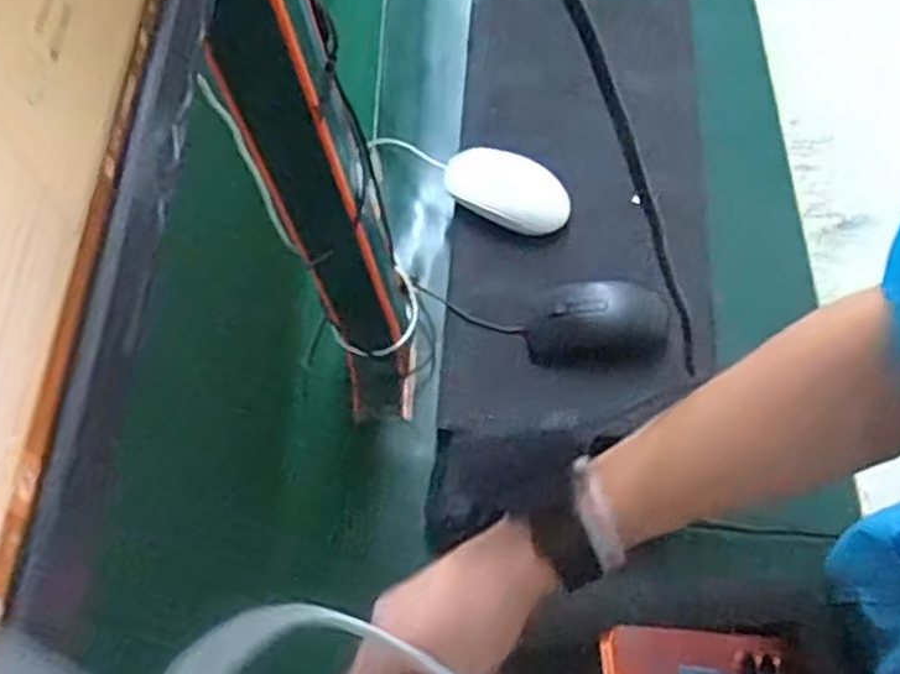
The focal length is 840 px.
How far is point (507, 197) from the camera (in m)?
0.700
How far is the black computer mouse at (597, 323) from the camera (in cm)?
66.6
